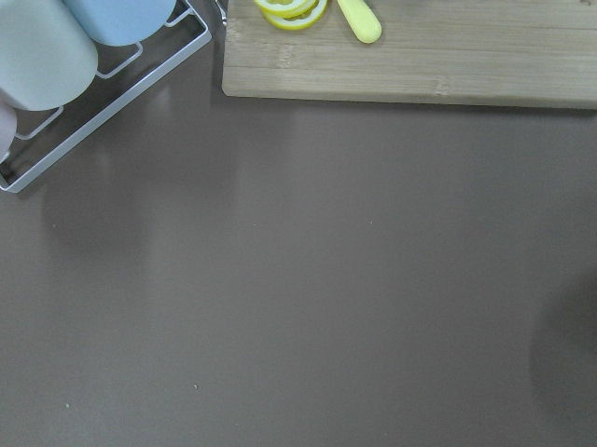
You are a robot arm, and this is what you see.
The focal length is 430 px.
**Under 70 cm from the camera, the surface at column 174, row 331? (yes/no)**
Yes.

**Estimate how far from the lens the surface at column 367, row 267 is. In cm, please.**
Approx. 36.6 cm.

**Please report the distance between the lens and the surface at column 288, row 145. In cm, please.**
Approx. 37.9 cm.

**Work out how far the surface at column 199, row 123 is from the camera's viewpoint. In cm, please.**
Approx. 38.4 cm.

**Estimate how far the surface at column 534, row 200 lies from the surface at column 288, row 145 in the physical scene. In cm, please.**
Approx. 21.3 cm.

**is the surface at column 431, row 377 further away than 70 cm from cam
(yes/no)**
No.

